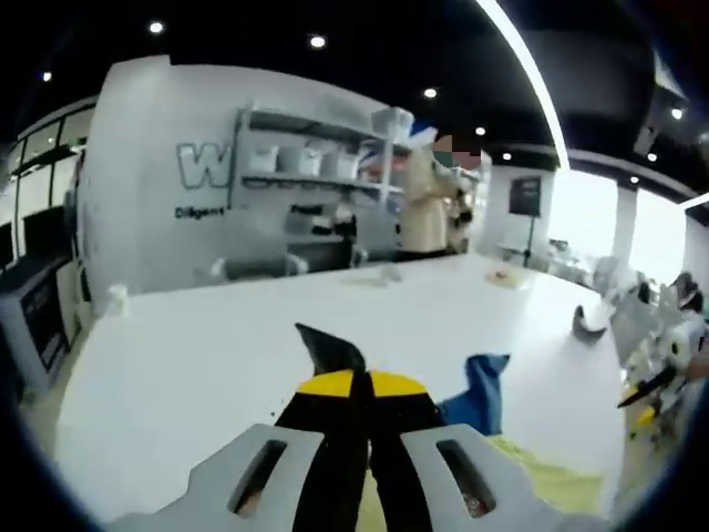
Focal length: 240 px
Calculate the distance from pixel (342, 303) to pixel (195, 270). Answer in centimetres.
205.9 cm
How far does the camera sit from pixel (250, 285) (centimetres)?
80.7 cm
Depth estimate for pixel (551, 217), please. Answer in centimetres.
357.4 cm
Camera-wise, pixel (279, 335) or pixel (195, 270), which is closer?
pixel (279, 335)
Pixel (257, 204) is how far from the camera (centimetres)?
230.2 cm
Verify: pixel (512, 388) has smaller depth from the camera than pixel (342, 303). (Y/N)
Y
